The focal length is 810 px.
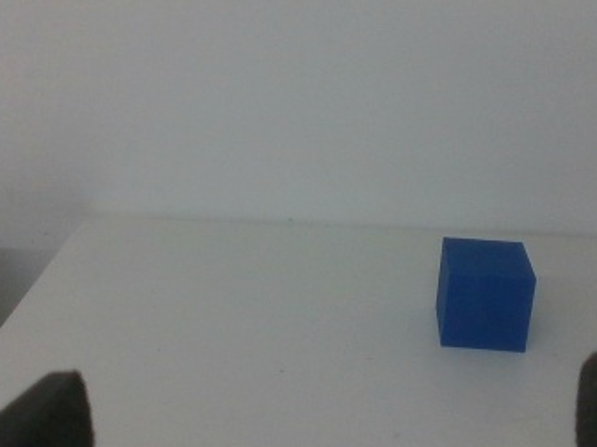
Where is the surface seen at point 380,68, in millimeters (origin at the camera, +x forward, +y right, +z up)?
(608, 62, 117)

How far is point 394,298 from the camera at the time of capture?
55.7cm

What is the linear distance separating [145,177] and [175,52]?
0.355ft

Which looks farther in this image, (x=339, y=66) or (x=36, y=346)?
(x=339, y=66)

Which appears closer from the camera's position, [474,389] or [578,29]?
[474,389]

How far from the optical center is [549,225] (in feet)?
2.140

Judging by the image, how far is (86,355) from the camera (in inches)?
19.27

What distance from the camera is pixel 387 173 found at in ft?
2.113

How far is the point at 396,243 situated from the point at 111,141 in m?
0.242

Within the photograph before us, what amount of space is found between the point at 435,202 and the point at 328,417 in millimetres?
266

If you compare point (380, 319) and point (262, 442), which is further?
point (380, 319)

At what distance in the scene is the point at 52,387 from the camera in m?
0.110

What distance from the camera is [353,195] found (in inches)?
25.75

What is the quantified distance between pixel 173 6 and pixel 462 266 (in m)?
0.291

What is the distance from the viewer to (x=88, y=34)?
2.014 ft

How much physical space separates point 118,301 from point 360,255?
18.5cm

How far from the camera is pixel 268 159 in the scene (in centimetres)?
64.7

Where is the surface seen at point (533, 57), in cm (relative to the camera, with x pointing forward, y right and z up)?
(59.6, 17.5, 12.3)

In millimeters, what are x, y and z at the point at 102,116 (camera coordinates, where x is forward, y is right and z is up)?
(642, -155, 85)

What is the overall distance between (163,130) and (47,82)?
0.313ft

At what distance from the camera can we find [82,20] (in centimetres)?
60.9
